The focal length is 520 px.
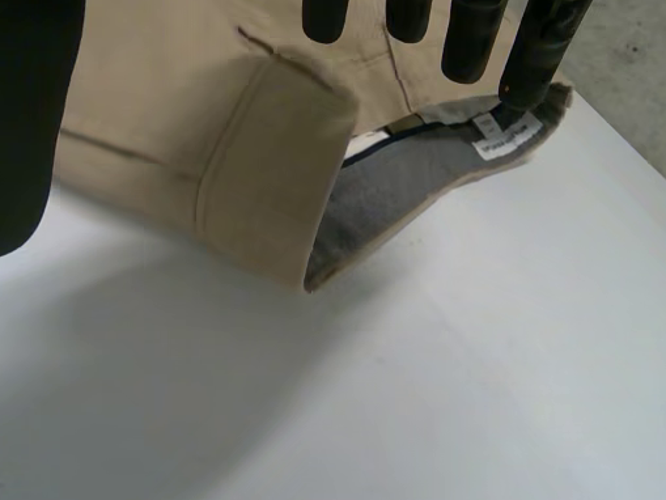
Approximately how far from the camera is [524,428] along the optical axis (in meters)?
0.238

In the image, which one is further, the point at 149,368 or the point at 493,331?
the point at 493,331

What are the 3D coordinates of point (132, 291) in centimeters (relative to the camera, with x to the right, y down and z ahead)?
(-6.8, 1.4, 17.2)

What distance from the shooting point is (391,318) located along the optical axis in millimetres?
231

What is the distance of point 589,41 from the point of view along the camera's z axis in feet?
2.139

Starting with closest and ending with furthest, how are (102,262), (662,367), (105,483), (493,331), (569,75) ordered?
(105,483) → (102,262) → (493,331) → (662,367) → (569,75)

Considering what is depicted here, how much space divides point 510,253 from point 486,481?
15.2 centimetres

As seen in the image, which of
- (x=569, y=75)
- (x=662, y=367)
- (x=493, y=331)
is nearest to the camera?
(x=493, y=331)

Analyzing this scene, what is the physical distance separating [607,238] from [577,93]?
332 millimetres

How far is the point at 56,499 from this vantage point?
129 mm

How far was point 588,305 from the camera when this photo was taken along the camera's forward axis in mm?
336

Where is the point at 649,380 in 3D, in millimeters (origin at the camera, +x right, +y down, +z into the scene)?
(191, 79, 324)

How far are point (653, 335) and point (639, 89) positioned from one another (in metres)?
0.408

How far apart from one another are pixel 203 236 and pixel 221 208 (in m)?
0.013

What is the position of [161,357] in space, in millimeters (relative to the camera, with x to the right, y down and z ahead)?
(-55, 34, 164)

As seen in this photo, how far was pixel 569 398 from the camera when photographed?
26.9cm

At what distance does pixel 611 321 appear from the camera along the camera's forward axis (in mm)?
342

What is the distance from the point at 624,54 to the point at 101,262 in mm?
681

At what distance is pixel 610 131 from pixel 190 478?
661 mm

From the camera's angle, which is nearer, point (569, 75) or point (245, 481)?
point (245, 481)

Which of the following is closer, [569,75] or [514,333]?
[514,333]

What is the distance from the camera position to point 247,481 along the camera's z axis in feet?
0.517

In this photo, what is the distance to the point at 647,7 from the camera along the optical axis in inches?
23.83
